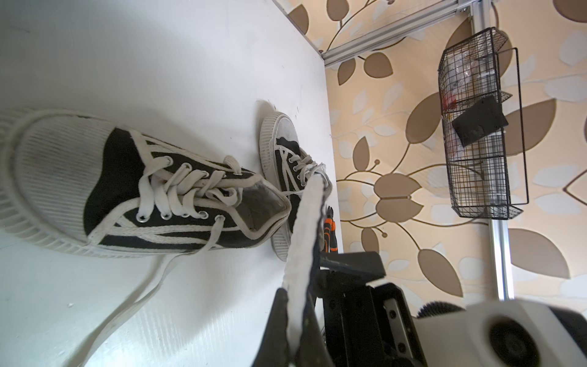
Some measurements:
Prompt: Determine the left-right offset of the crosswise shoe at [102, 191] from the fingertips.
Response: My estimate is 129 millimeters to the left.

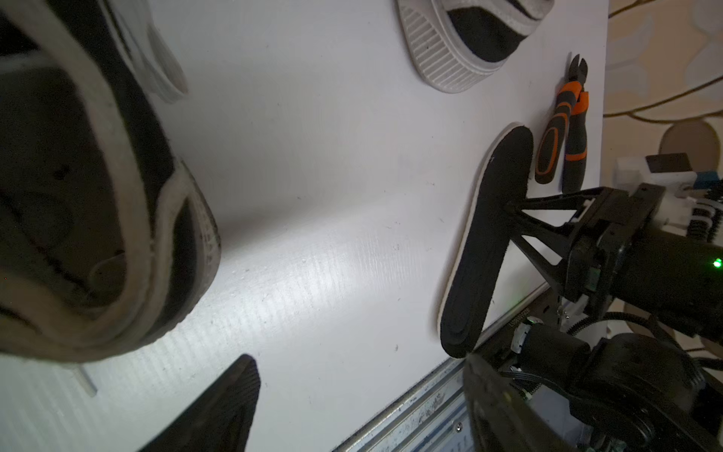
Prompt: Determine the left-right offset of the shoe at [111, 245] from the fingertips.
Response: My estimate is 109 millimeters to the left.

